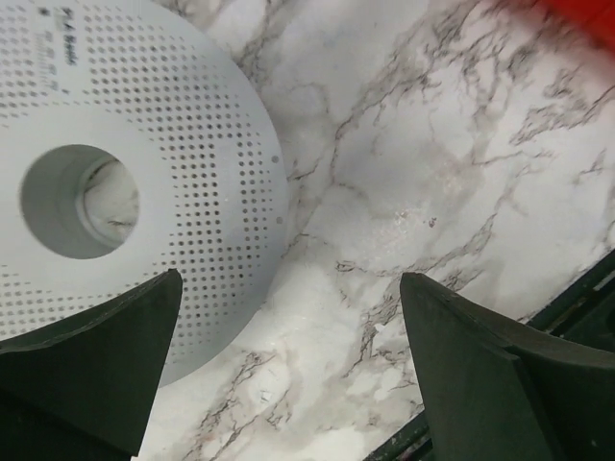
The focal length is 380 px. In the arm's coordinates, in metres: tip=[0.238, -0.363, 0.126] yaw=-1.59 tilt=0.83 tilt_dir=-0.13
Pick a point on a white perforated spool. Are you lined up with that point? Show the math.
White perforated spool: at (118, 77)
Where the gripper would land if lowered vertically: (282, 254)
Error right in the image ~ -0.078 m
Error up in the image ~ 0.091 m
Image right, in the arm's axes = (cos(yaw), sin(yaw)) = (cos(-1.59), sin(-1.59)) = (-0.019, -1.000)
Image up, in the arm's axes = (-sin(yaw), cos(yaw)) = (1.000, -0.019)
Move = error right * image right + error up * image up = -0.078 * (-0.019, -1.000) + 0.091 * (1.000, -0.019) = (0.092, 0.076) m
Goal = tip + move = (0.238, -0.363) + (0.092, 0.076) = (0.330, -0.287) m
Length of the move = sqrt(0.092**2 + 0.076**2) = 0.119 m
Lined up (within 0.02 m)? 0.119 >= 0.02, so no
